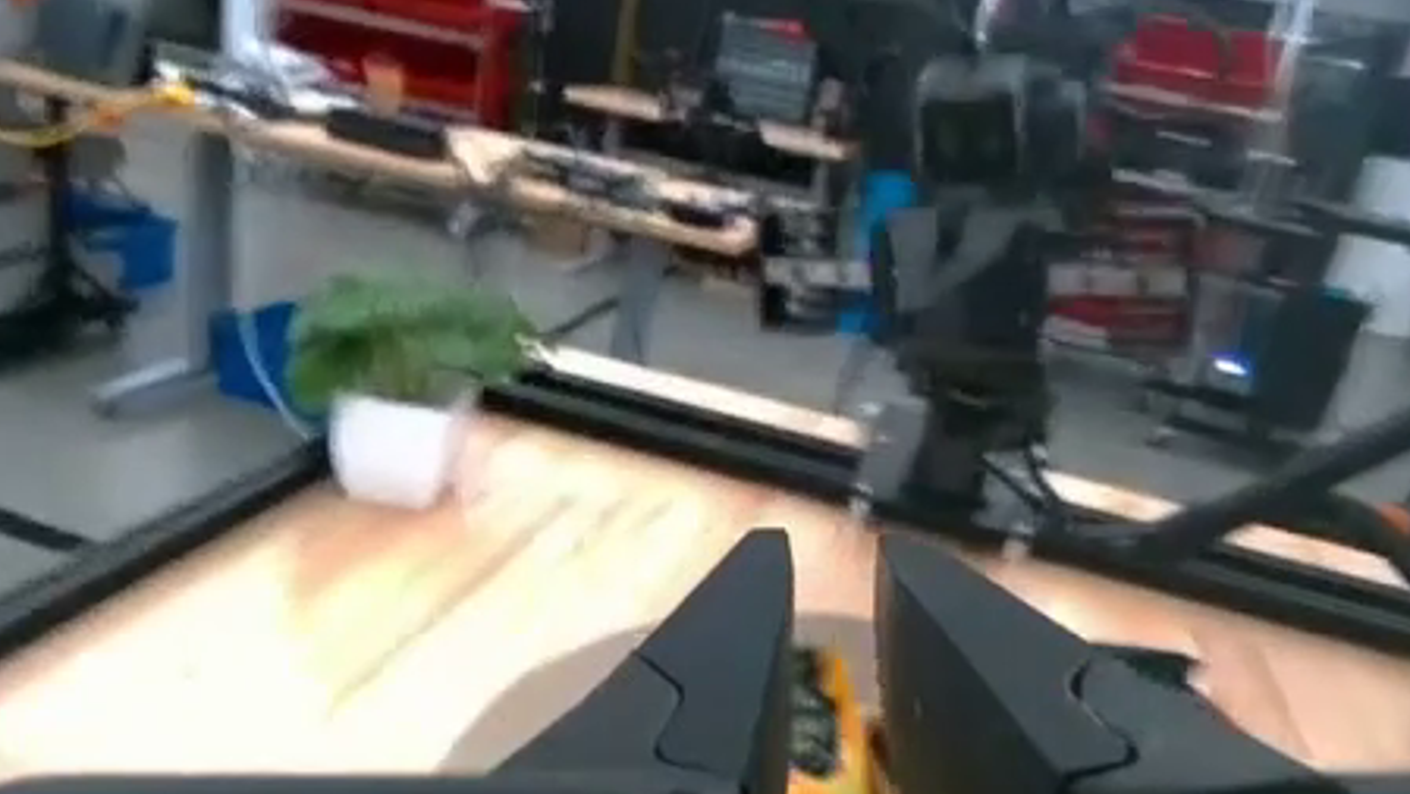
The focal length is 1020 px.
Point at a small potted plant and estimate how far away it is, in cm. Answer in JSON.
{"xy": [397, 343], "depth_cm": 54.3}
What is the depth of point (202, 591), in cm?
48.0
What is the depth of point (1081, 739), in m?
0.063
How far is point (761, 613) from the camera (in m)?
0.083
